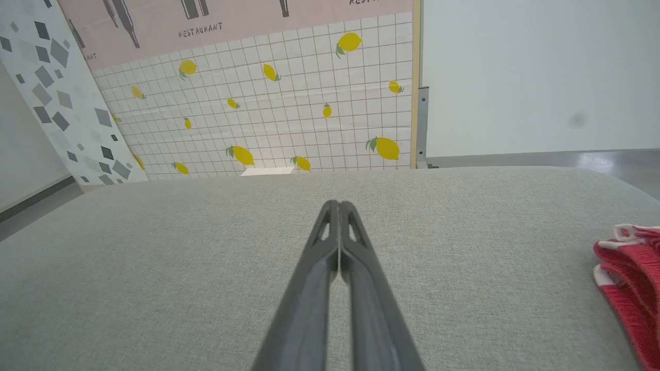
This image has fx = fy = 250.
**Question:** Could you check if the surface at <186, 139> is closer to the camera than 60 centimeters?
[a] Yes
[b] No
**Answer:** [b]

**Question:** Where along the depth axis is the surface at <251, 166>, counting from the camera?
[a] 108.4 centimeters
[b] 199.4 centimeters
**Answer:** [a]

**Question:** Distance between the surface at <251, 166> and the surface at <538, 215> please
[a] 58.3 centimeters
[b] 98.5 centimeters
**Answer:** [b]

